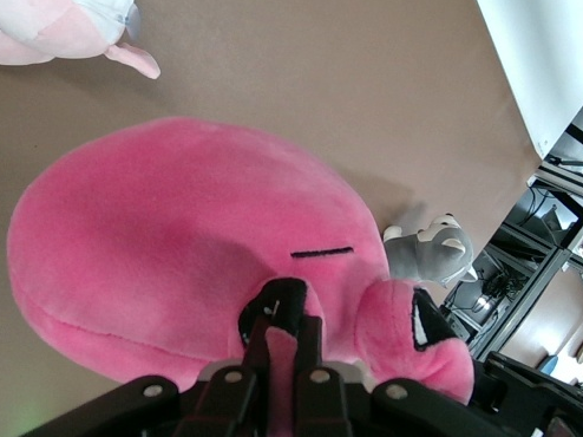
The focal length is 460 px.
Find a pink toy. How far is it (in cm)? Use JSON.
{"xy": [171, 229], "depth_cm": 18.5}
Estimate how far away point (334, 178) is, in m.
0.21
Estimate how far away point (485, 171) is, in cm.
103.4
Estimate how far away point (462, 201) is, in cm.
102.8
